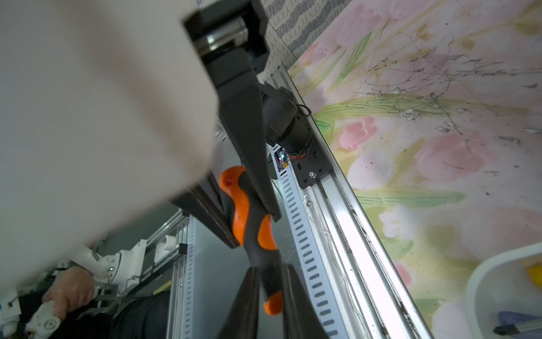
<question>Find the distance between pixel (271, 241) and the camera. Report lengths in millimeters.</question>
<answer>I'd say 107 mm.</answer>
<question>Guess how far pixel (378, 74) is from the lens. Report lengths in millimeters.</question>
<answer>About 353 mm from the camera.</answer>
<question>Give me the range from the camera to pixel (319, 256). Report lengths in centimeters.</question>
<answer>I'd estimate 30.7 cm.</answer>
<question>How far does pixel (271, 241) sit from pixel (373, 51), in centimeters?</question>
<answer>Close to 42.5 cm.</answer>
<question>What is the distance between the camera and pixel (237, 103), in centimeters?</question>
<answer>Approximately 8.3 cm.</answer>
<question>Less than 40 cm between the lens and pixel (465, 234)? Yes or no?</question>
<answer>Yes.</answer>
